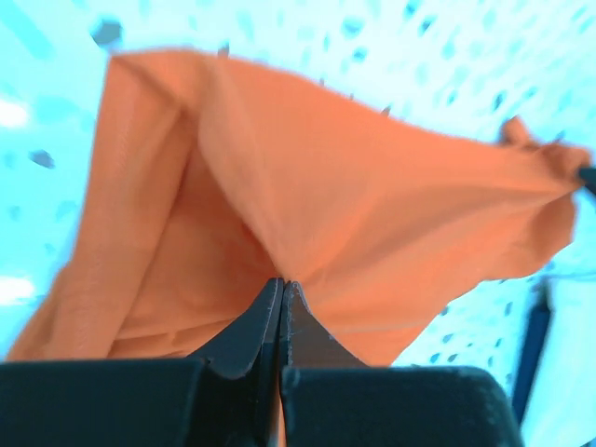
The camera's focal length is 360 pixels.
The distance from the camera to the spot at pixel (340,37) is 10.9 inches.
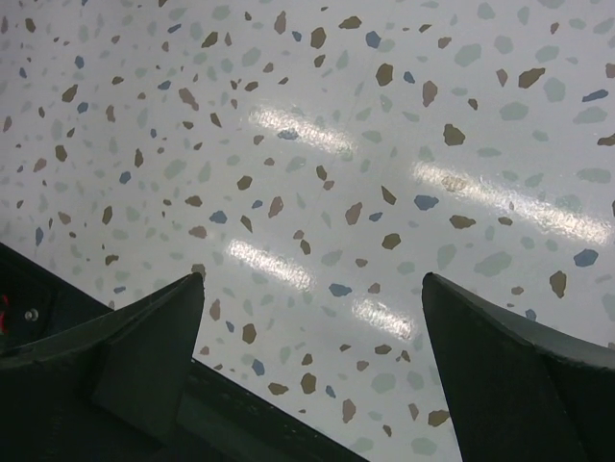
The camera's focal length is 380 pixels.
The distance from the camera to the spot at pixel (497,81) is 11.4 inches.
